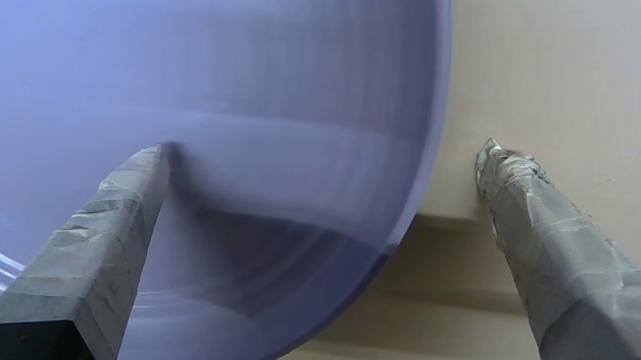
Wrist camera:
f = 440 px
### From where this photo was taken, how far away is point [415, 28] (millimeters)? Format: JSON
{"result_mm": 112}

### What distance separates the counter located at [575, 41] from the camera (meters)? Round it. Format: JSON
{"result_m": 0.11}

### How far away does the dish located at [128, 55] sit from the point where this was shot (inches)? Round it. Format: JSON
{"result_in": 5}

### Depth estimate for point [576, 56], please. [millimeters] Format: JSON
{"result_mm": 113}

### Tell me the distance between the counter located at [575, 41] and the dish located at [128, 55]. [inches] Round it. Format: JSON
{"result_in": 5}

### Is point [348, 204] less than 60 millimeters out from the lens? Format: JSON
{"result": false}

